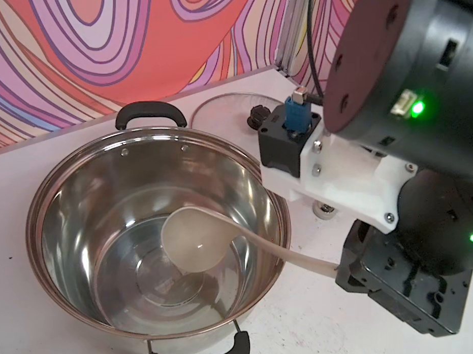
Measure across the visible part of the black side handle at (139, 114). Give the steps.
True size ~ 8.5 cm
Edge pixels: (116, 116), (182, 113)
Size in pixels = sqrt((182 - 116)**2 + (116 - 113)**2) = 66 px
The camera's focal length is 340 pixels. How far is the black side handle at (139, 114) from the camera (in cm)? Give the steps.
Depth = focal length * true size / size in pixels = 340 * 8.5 / 66 = 43.8 cm
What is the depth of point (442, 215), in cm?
16.6
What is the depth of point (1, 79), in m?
0.49
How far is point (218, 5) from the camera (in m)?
0.67
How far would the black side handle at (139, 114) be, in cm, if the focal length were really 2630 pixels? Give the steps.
Depth = focal length * true size / size in pixels = 2630 * 8.5 / 66 = 338.7 cm
